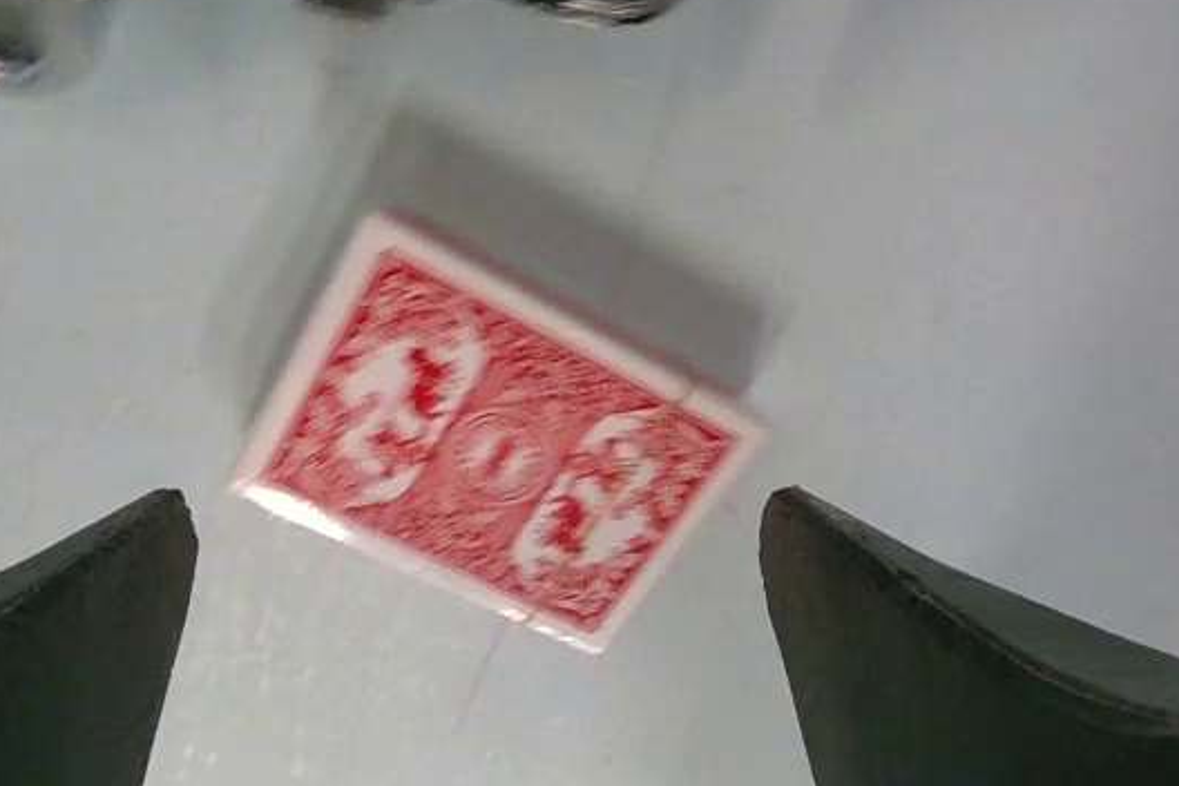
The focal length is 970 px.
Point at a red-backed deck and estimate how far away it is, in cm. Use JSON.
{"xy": [499, 432], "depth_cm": 19.2}
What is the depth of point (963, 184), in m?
0.193
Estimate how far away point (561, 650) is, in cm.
23.6
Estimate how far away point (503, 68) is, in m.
0.183
